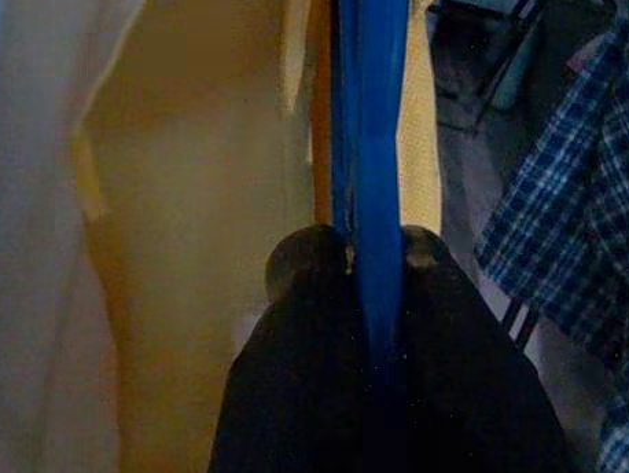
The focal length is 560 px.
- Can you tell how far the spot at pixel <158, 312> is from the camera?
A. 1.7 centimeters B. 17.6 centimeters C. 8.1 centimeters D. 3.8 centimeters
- B
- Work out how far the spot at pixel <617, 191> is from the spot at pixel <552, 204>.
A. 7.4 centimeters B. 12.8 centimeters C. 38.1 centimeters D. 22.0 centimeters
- A
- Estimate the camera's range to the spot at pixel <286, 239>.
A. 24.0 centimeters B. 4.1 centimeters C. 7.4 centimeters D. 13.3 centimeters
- D
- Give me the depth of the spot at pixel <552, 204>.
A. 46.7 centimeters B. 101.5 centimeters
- A
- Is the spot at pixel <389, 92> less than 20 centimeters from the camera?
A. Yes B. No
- A
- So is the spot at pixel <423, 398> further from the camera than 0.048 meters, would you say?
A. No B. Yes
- B
